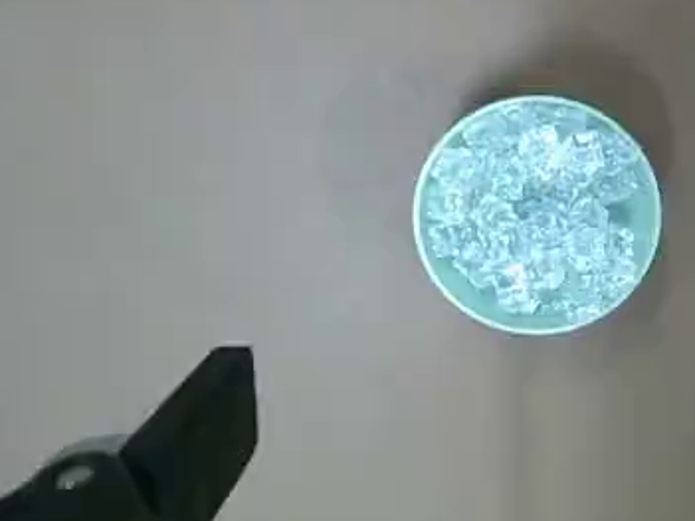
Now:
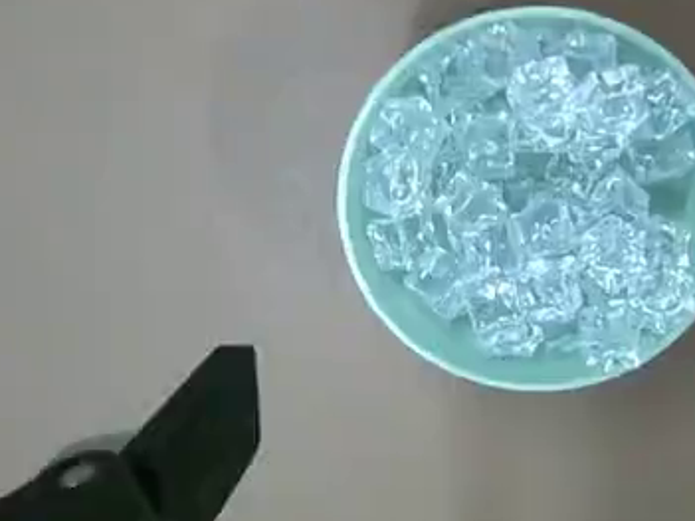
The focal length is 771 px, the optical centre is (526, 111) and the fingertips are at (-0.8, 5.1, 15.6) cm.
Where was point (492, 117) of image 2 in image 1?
[508, 161]
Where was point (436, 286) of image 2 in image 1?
[473, 267]
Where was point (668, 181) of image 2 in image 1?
[619, 202]
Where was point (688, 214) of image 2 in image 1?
[631, 223]
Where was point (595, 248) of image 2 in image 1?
[572, 243]
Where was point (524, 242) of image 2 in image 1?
[528, 239]
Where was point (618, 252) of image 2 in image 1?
[587, 246]
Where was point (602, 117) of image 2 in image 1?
[577, 163]
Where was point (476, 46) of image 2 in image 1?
[499, 118]
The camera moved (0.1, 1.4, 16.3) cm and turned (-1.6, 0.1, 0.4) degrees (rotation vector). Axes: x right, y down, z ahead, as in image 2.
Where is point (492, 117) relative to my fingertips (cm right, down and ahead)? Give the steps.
In image 1: (508, 161)
Lens distortion: small
Without the rotation = (508, 161) rotated by (1.6, -0.1, -0.4) degrees = (507, 140)
Disparity in y = 140 − 117 = 23 px
Pixels from centre = 140 − 111 = 29 px
Depth = (focal length × move down − pixels from centre × move ahead) / disparity = (771 × 1.4 − 29 × 16.3) / 23 = (1079.4 − 472.7) / 23 = 606.7 / 23 = 26.4 cm
Right of the camera = (x − centre x) × depth / focal length = (492 − 526) × 26.4 / 771 = -1.2 cm
Down from the camera = (y − centre y) × depth / focal length = (117 − 111) × 26.4 / 771 = 0.2 cm
From the fingertips = (right, down, depth) − fingertips = (-1.2, 0.2, 26.4) − (-0.8, 5.1, 15.6) = (-0.4, -4.9, 10.8) cm
Between the fingers? no
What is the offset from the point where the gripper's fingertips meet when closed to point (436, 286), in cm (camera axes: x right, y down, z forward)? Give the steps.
In image 1: (473, 267)
Lens distortion: small
Without the rotation = (473, 267) rotated by (1.6, -0.1, -0.4) degrees = (473, 245)
Disparity in y = 245 − 286 = -41 px
Pixels from centre = 245 − 111 = 134 px
Depth = (focal length × move down − pixels from centre × move ahead) / disparity = (771 × 1.4 − 134 × 16.3) / (-41) = (1079.4 − 2184.2) / (-41) = -1104.8 / (-41) = 26.9 cm
Right of the camera = (x − centre x) × depth / focal length = (436 − 526) × 26.9 / 771 = -3.1 cm
Down from the camera = (y − centre y) × depth / focal length = (286 − 111) × 26.9 / 771 = 6.1 cm
From the fingertips = (right, down, depth) − fingertips = (-3.1, 6.1, 26.9) − (-0.8, 5.1, 15.6) = (-2.3, 1.0, 11.3) cm
Between the fingers? no
